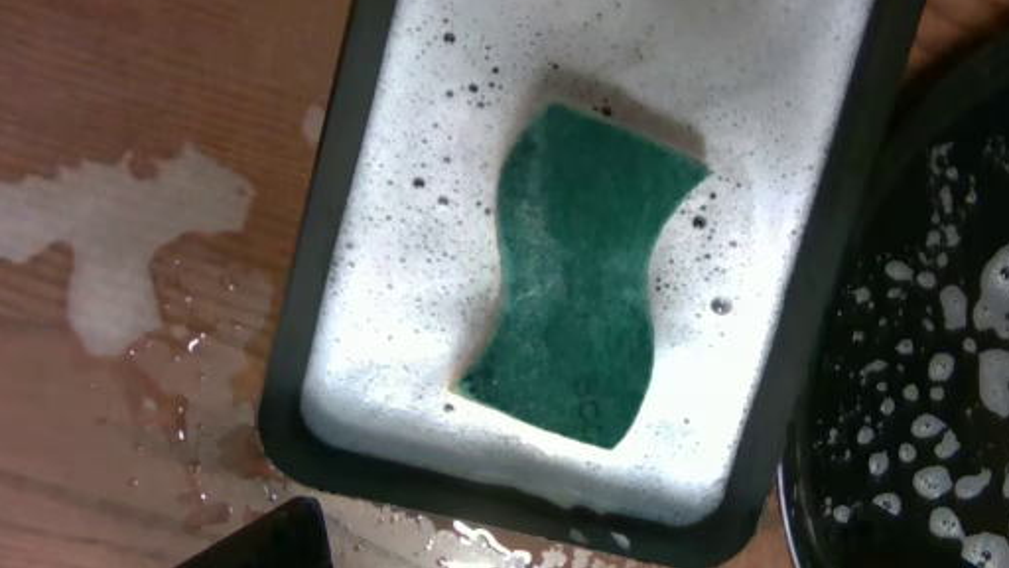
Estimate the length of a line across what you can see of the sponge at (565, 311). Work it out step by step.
True size ~ 11.6 cm
Edges: (534, 425), (616, 126)
Apparent size = sqrt((616 - 534)**2 + (425 - 126)**2) = 310 px
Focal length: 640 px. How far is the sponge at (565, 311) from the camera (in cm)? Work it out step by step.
Distance from the camera = focal length * true size / apparent size = 640 * 11.6 / 310 = 23.9 cm
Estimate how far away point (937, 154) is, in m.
0.264
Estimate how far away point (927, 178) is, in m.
0.266
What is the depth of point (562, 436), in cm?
24.6
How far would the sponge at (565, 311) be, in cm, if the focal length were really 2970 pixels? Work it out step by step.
Distance from the camera = focal length * true size / apparent size = 2970 * 11.6 / 310 = 111.1 cm
